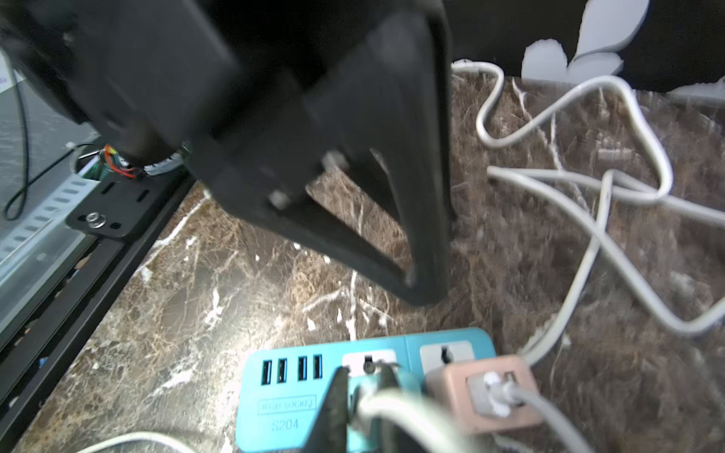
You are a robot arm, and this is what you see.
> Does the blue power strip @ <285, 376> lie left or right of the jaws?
left
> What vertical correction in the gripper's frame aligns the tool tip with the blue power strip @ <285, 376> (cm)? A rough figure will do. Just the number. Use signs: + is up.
-6
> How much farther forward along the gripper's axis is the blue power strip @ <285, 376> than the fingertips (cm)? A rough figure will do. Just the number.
4
